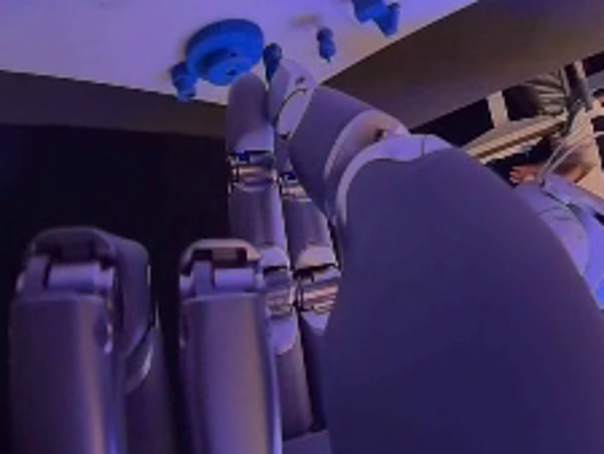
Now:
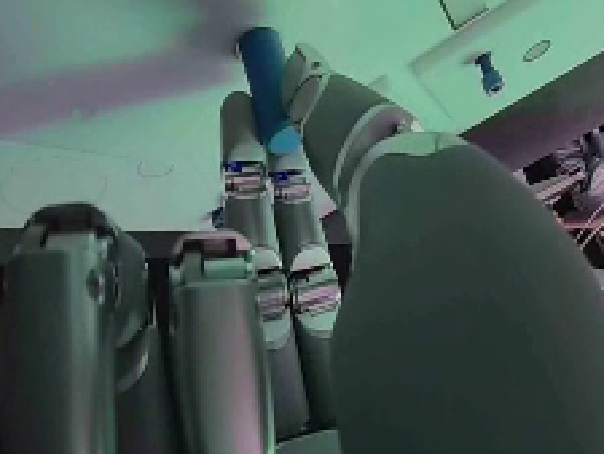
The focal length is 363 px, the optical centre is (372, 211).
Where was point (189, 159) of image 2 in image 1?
out of view
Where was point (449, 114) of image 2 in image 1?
out of view
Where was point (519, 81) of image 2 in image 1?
out of view
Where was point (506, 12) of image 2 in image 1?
out of view
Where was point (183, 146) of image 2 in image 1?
out of view
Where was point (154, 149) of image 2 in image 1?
out of view
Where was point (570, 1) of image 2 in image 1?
out of view
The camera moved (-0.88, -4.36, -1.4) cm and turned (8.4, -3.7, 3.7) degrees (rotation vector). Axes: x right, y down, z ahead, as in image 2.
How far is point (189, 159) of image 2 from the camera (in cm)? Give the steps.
In image 1: out of view, so can't triangulate
Depth by eye ~ 20.4 cm
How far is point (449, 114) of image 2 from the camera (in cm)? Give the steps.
In image 1: out of view, so can't triangulate
Depth by eye ~ 29.0 cm
